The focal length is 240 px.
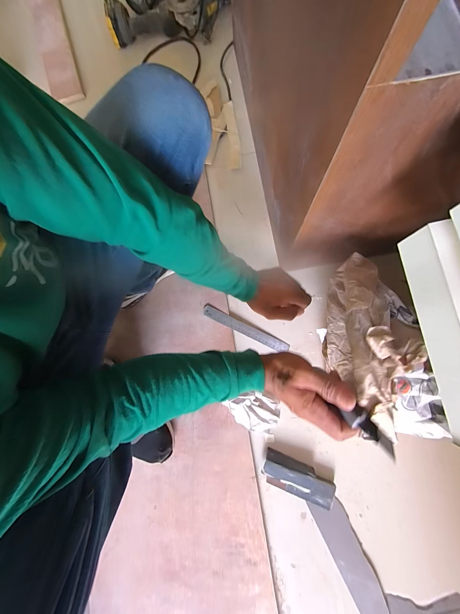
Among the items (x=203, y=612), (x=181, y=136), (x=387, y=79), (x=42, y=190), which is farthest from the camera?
(x=203, y=612)

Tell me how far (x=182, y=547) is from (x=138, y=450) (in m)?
0.237

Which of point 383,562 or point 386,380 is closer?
point 386,380

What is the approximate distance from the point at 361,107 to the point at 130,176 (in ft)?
0.696

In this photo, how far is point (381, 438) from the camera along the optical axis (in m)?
0.256

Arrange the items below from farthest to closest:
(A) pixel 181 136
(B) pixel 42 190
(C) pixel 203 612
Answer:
(C) pixel 203 612
(A) pixel 181 136
(B) pixel 42 190

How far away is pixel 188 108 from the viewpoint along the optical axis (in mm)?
279

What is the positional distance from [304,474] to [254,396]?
0.656 ft

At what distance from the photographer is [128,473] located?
1.411 ft

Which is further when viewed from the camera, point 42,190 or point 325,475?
point 325,475

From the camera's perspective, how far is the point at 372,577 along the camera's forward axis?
55.8cm

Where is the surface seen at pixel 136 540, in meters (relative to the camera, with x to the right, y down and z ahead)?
(-0.208, 0.521, 0.591)

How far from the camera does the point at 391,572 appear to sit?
0.563m

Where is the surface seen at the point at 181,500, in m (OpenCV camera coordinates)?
(-0.109, 0.438, 0.592)

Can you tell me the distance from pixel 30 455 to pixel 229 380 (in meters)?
0.210

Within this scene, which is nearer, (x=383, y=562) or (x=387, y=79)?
(x=387, y=79)

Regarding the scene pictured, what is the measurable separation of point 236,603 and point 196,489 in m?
0.224

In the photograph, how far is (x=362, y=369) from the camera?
31.7 centimetres

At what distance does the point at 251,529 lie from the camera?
577 mm

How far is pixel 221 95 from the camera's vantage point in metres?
0.722

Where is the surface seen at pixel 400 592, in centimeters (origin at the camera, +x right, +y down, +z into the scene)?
(37.4, 61.8, 55.8)

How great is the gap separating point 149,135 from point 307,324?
0.521 metres

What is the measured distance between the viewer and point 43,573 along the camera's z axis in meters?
0.239
